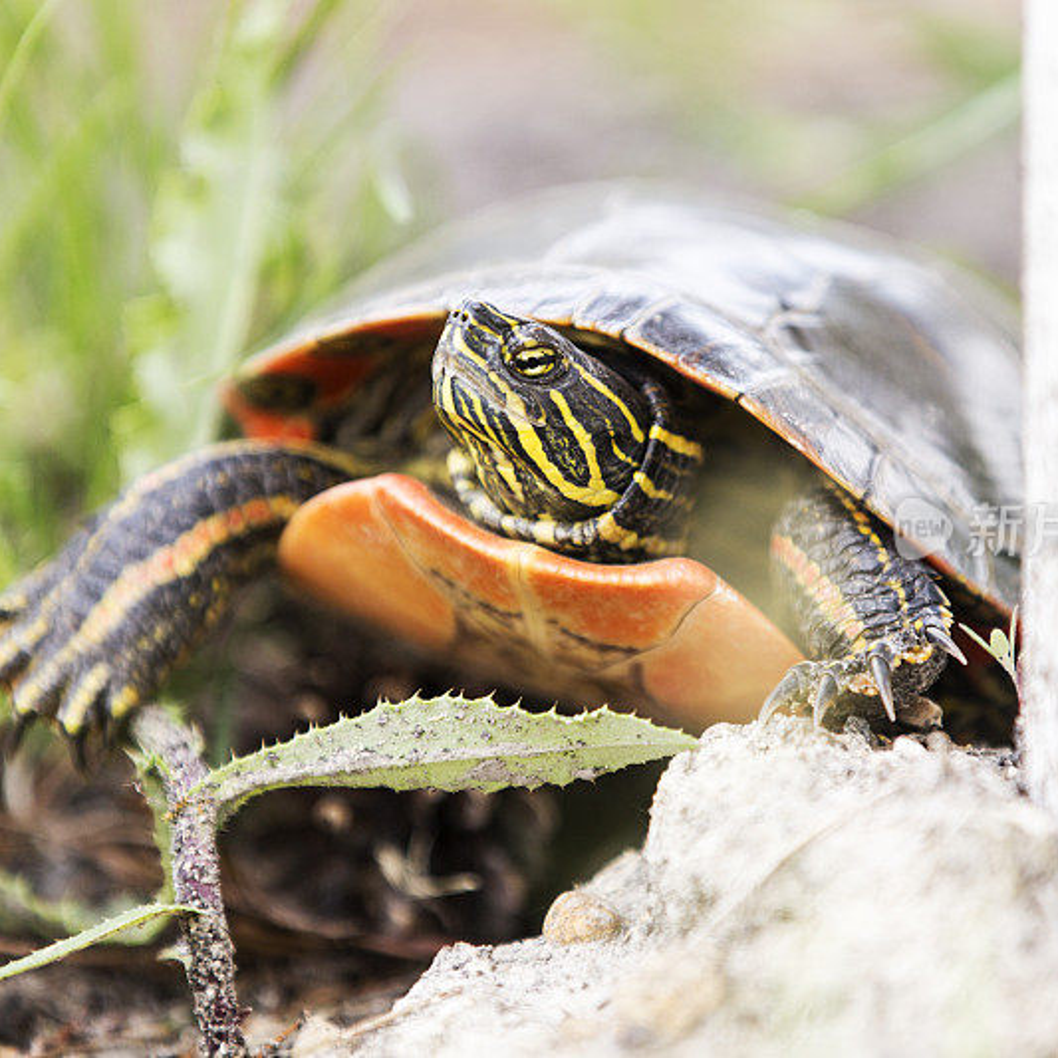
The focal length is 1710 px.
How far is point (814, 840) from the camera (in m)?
0.17
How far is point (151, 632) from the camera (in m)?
0.23
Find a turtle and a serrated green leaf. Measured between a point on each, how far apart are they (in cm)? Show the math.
Turtle: pixel (582, 471), depth: about 22.0 cm
Serrated green leaf: pixel (451, 751), depth: about 19.3 cm
Gap in the image plane: about 3.6 cm
Depth gap = 22.0 - 19.3 = 2.7 cm
Straight-line distance = sqrt(gap in the image plane^2 + depth gap^2) = sqrt(3.6^2 + 2.7^2) = 4.5 cm
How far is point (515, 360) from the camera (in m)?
0.21
